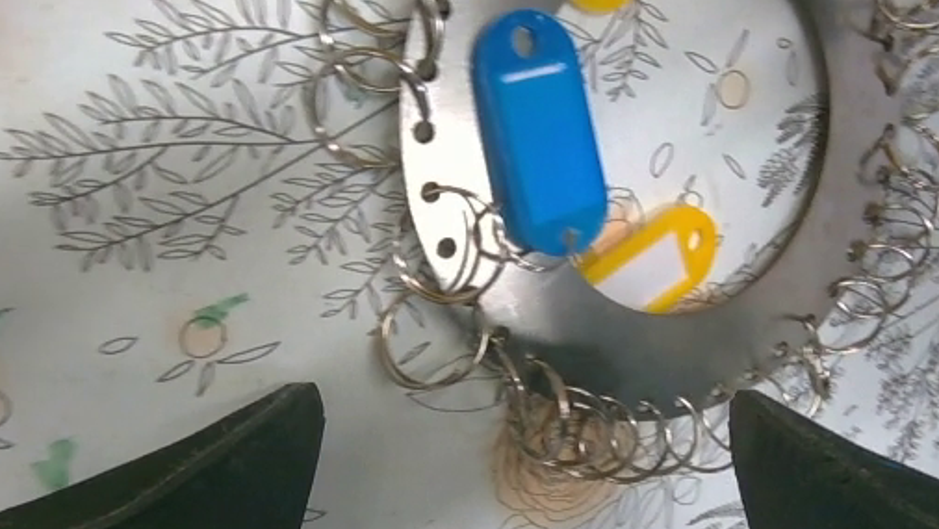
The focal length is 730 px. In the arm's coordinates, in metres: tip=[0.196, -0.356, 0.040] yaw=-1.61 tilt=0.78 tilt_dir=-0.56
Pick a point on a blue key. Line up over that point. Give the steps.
Blue key: at (529, 88)
Spot straight below the gripper: (485, 380)
Error right in the image ≈ 0.004 m
Error up in the image ≈ 0.063 m
Image right, in the arm's axes = (cos(yaw), sin(yaw)) = (cos(-1.61), sin(-1.61)) = (-0.039, -0.999)
Image up, in the arm's axes = (-sin(yaw), cos(yaw)) = (0.999, -0.039)
Move = error right × image right + error up × image up = 0.004 × (-0.039, -0.999) + 0.063 × (0.999, -0.039) = (0.063, -0.006) m
New position = tip + move = (0.196, -0.356) + (0.063, -0.006) = (0.259, -0.362) m
Distance to move = √(0.063² + (-0.006)²) = 0.063 m
Lined up before moving (within 0.02 m)? 0.063 ≥ 0.02, so no
